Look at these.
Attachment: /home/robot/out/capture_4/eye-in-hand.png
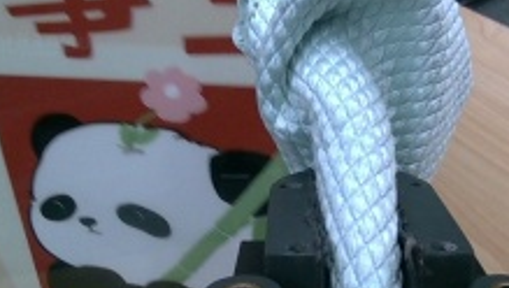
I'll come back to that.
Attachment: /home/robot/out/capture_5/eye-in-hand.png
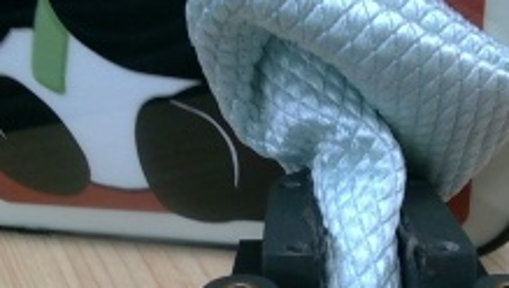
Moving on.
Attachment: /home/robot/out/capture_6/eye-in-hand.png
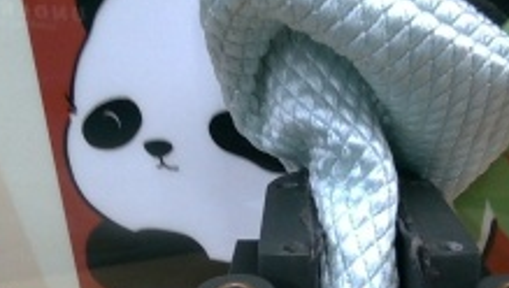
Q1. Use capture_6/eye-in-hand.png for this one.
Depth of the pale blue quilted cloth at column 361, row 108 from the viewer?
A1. 3.3in

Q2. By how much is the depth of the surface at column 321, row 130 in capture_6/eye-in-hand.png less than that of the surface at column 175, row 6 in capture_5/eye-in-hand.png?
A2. 0.8in

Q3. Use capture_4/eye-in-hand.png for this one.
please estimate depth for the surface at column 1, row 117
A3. 7.6in

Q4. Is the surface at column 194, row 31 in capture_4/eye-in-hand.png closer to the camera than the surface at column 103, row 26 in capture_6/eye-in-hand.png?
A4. no

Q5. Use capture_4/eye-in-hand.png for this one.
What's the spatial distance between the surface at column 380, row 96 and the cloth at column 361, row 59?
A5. 0.3in

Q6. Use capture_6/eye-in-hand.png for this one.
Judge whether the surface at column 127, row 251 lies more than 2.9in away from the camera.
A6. yes

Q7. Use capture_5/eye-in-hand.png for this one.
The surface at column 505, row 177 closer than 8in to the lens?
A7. yes

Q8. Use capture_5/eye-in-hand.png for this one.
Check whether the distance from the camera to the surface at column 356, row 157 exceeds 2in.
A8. yes

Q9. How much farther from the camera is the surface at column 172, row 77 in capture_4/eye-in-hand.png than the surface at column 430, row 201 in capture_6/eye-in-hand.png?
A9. 3.3in

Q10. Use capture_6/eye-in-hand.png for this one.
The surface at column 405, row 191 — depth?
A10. 3.4in

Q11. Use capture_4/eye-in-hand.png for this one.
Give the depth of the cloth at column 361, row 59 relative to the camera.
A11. 3.8in

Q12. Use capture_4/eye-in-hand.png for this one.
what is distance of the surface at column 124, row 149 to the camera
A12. 7.3in

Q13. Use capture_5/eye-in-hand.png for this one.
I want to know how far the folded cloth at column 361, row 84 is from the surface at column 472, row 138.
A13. 0.8in

